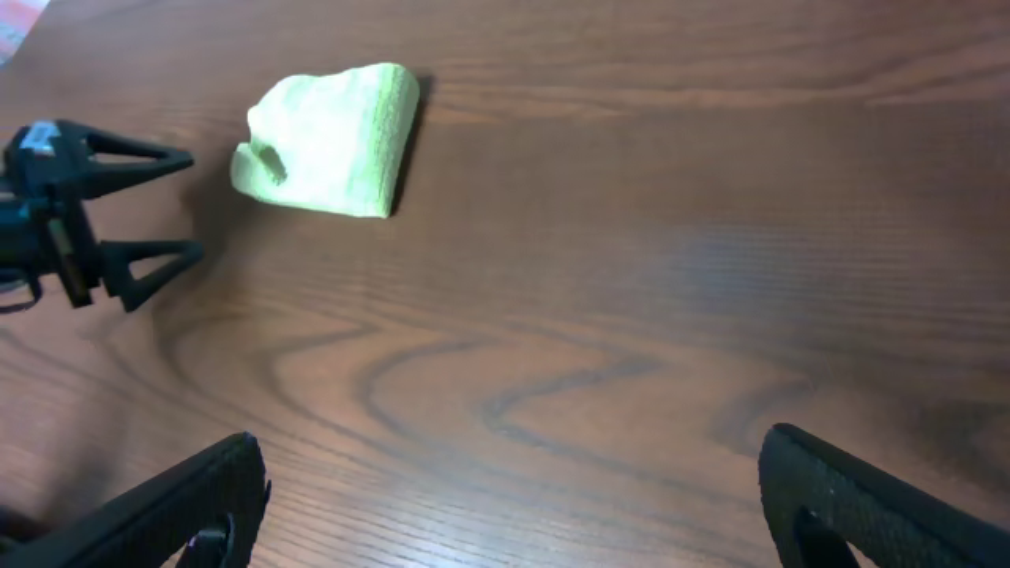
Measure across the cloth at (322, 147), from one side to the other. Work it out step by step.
True size ~ 11.7 cm
Edges: (313, 210), (333, 74)
Apparent size = sqrt((333 - 313)**2 + (210 - 74)**2) = 137 px
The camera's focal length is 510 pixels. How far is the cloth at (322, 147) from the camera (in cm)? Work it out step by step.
Depth = focal length * true size / apparent size = 510 * 11.7 / 137 = 43.6 cm
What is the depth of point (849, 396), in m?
0.261
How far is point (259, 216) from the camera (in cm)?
45.8
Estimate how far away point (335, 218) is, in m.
0.427
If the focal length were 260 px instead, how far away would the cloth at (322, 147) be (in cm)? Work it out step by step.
Depth = focal length * true size / apparent size = 260 * 11.7 / 137 = 22.2 cm
